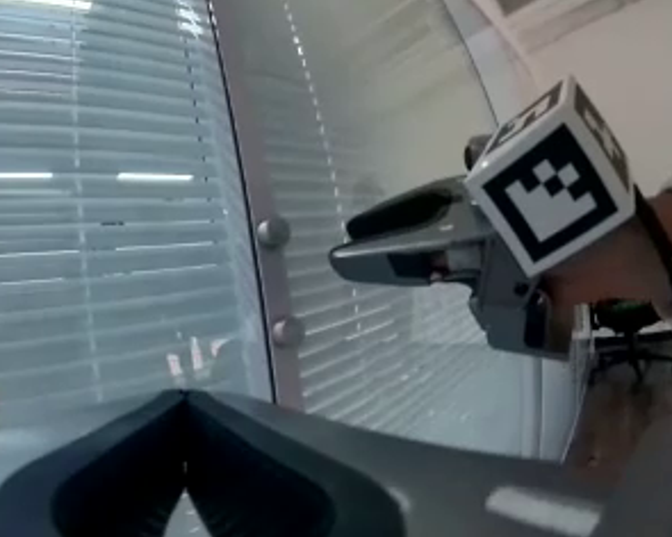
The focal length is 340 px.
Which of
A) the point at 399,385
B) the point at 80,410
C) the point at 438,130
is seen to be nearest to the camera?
the point at 80,410

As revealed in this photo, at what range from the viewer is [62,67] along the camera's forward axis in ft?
0.633

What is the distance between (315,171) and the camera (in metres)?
0.402

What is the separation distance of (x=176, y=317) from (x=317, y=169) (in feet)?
0.794

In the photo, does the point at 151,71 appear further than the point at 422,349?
No

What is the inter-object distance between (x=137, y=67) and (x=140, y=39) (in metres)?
0.036

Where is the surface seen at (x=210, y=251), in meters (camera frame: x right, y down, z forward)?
(-0.107, -0.014, 0.287)

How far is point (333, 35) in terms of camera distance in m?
0.491

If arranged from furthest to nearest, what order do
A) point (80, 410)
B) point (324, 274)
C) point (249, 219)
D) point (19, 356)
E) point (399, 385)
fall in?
point (399, 385)
point (324, 274)
point (249, 219)
point (80, 410)
point (19, 356)

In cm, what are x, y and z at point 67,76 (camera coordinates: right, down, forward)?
(-21.0, -16.4, 19.6)

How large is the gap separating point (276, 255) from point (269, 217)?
4.0 cm

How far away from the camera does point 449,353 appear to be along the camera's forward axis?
0.598 meters

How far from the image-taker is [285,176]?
364mm

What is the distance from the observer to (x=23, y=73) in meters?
0.167

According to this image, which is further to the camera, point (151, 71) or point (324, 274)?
point (324, 274)

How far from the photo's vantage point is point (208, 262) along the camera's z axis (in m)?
0.284

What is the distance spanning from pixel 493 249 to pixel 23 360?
31.1 centimetres

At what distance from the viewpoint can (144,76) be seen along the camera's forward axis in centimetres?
25.2

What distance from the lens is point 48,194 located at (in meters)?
0.184

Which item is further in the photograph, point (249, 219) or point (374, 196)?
point (374, 196)

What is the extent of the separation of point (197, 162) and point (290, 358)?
21.1 centimetres

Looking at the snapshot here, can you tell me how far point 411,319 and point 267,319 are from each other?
0.835 feet

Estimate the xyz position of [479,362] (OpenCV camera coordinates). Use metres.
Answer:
(0.278, 0.177, 0.692)
